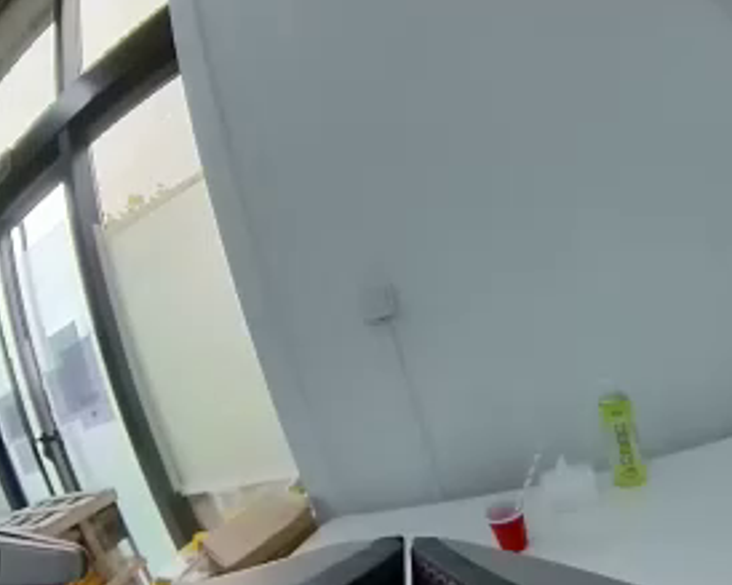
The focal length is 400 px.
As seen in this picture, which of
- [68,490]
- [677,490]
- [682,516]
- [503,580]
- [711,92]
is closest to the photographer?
[503,580]

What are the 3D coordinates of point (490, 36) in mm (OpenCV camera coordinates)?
(275, -608, 849)

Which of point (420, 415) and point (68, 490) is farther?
point (68, 490)

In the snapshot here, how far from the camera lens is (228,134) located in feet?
3.478

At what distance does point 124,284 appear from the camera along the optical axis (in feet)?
5.134

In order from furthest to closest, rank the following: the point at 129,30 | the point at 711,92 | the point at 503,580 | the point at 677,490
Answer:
the point at 129,30 > the point at 711,92 > the point at 677,490 > the point at 503,580

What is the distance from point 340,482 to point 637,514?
0.694 metres

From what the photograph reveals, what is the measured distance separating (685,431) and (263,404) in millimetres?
1239

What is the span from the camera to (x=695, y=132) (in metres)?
0.707

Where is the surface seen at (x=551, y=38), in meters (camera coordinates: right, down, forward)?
(0.409, -0.597, 0.805)

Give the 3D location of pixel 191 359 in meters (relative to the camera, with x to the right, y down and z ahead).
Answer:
(-0.651, 0.236, 1.439)

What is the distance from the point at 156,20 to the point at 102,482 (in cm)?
202.6

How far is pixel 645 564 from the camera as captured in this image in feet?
1.268

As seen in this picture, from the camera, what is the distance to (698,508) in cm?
43.3

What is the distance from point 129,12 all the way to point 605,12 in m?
1.937

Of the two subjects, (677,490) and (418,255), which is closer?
(677,490)

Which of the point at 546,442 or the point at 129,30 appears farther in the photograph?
the point at 129,30

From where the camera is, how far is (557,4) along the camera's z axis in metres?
0.798

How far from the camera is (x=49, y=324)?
5.683ft

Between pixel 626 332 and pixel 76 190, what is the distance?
82.22 inches

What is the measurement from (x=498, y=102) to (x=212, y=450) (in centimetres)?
146.3

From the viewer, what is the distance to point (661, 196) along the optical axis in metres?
0.736

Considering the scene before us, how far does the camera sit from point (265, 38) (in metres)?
1.032
